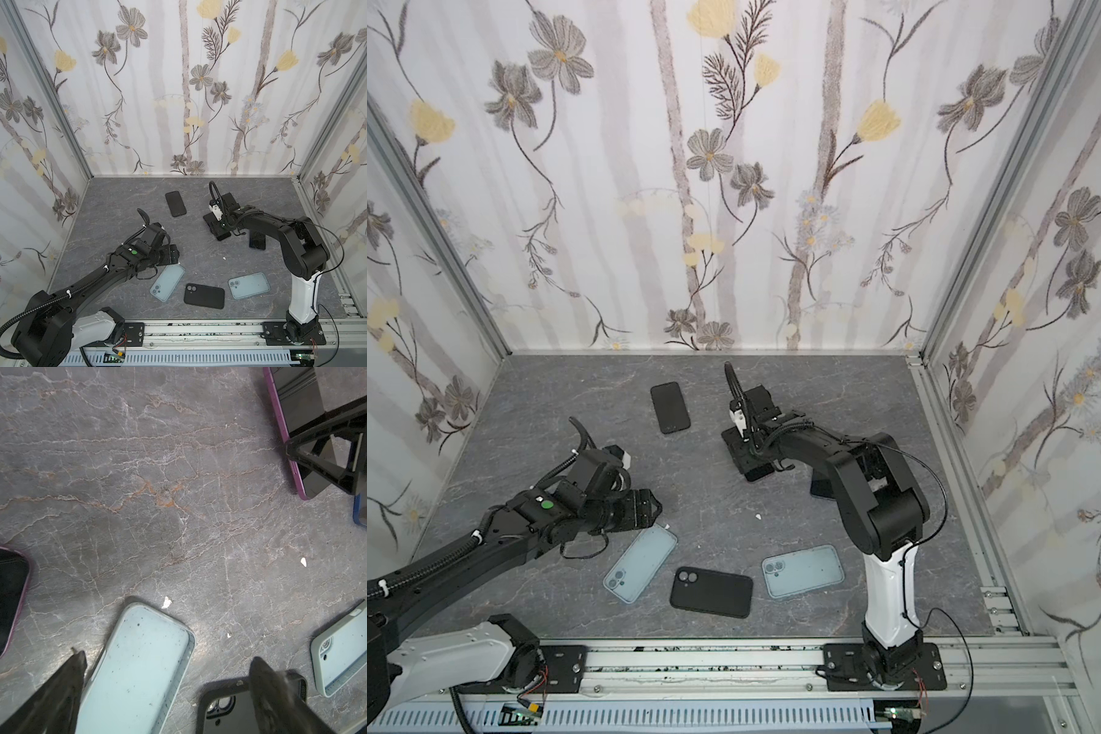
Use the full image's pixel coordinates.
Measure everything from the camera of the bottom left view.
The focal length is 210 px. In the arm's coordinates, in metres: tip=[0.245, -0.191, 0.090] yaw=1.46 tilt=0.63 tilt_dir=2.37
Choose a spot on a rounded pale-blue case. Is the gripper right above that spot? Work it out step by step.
Rounded pale-blue case: pixel (139, 669)
Where the gripper would land: (124, 615)
Offset right in the image ~ 0.013 m
Offset up in the image ~ -0.044 m
Image right, in the arm's axes = (cos(yaw), sin(yaw)) = (cos(1.46), sin(1.46)) = (0.111, 0.994)
Image up, in the arm's axes = (-sin(yaw), cos(yaw)) = (-0.994, 0.111)
Move = offset right * image right + offset up * image up = 0.013 * (0.111, 0.994) + (-0.044) * (-0.994, 0.111) = (0.045, 0.008) m
Target = tip + move = (0.245, -0.191) + (0.045, 0.008) = (0.290, -0.183) m
Length of the move = sqrt(0.045**2 + 0.008**2) = 0.046 m
Lined up (within 0.02 m)? 0.046 >= 0.02, so no
